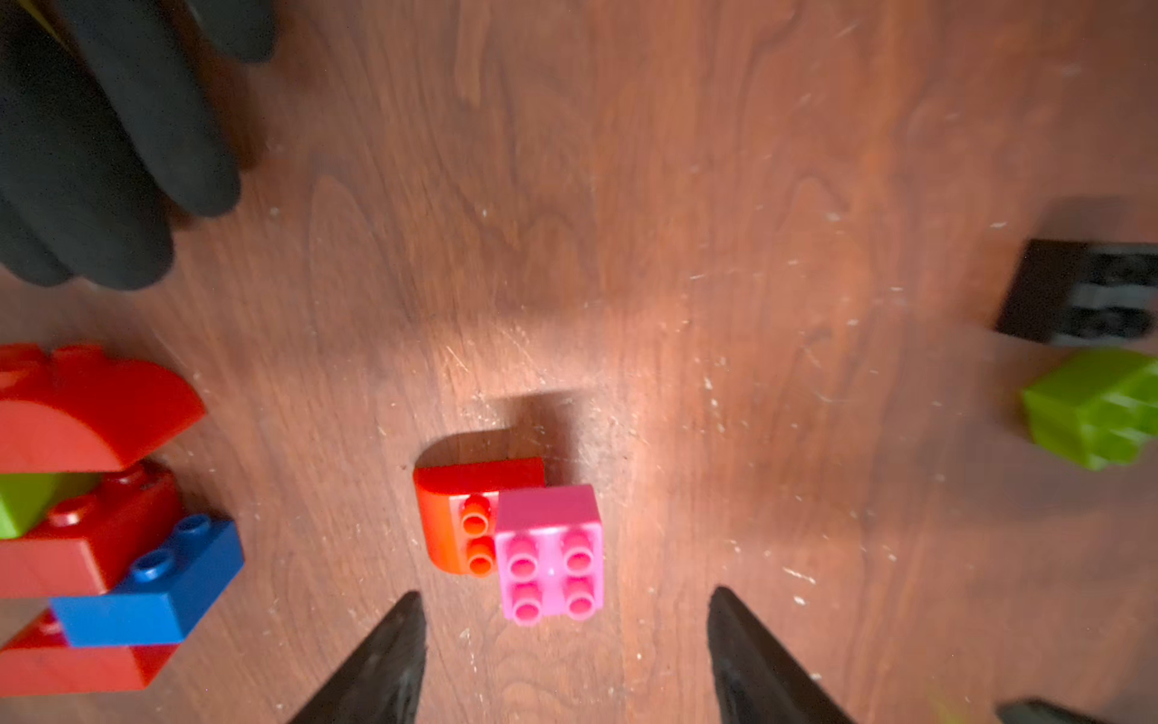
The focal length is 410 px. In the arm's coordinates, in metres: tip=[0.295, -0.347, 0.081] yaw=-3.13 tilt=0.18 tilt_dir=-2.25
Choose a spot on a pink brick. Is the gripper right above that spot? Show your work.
Pink brick: pixel (550, 551)
Spot straight below the gripper: (558, 507)
Error right in the picture ≈ -0.003 m
Error up in the picture ≈ -0.011 m
Picture right, in the arm's axes = (cos(yaw), sin(yaw)) = (cos(-3.13), sin(-3.13)) = (-1.000, -0.012)
Picture up, in the arm's axes = (-sin(yaw), cos(yaw)) = (0.012, -1.000)
Move = error right * picture right + error up * picture up = -0.003 * (-1.000, -0.012) + (-0.011) * (0.012, -1.000) = (0.003, 0.011) m
Target = tip + move = (0.295, -0.347) + (0.003, 0.011) = (0.298, -0.336) m
Length of the move = sqrt(0.003^2 + 0.011^2) = 0.011 m
Lined up (within 0.02 m)? 0.011 < 0.02, so yes
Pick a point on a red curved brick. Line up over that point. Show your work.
Red curved brick: pixel (445, 501)
Spot straight below the gripper: (558, 507)
Error right in the picture ≈ -0.038 m
Error up in the picture ≈ -0.006 m
Picture right, in the arm's axes = (cos(yaw), sin(yaw)) = (cos(-3.13), sin(-3.13)) = (-1.000, -0.012)
Picture up, in the arm's axes = (-sin(yaw), cos(yaw)) = (0.012, -1.000)
Move = error right * picture right + error up * picture up = -0.038 * (-1.000, -0.012) + (-0.006) * (0.012, -1.000) = (0.038, 0.006) m
Target = tip + move = (0.295, -0.347) + (0.038, 0.006) = (0.333, -0.341) m
Length of the move = sqrt(0.038^2 + 0.006^2) = 0.038 m
Already lined up (within 0.02 m)? 0.038 >= 0.02, so no
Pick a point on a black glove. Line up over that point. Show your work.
Black glove: pixel (94, 157)
Spot straight below the gripper: (558, 507)
Error right in the picture ≈ -0.111 m
Error up in the picture ≈ 0.092 m
Picture right, in the arm's axes = (cos(yaw), sin(yaw)) = (cos(-3.13), sin(-3.13)) = (-1.000, -0.012)
Picture up, in the arm's axes = (-sin(yaw), cos(yaw)) = (0.012, -1.000)
Move = error right * picture right + error up * picture up = -0.111 * (-1.000, -0.012) + 0.092 * (0.012, -1.000) = (0.112, -0.091) m
Target = tip + move = (0.295, -0.347) + (0.112, -0.091) = (0.407, -0.438) m
Length of the move = sqrt(0.112^2 + (-0.091)^2) = 0.144 m
Already lined up (within 0.02 m)? 0.144 >= 0.02, so no
